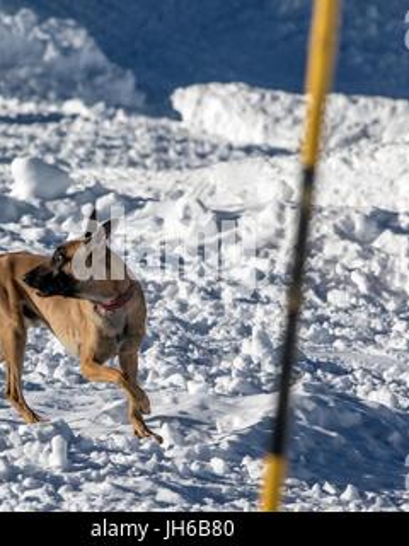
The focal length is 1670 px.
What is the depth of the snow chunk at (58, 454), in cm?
752.9
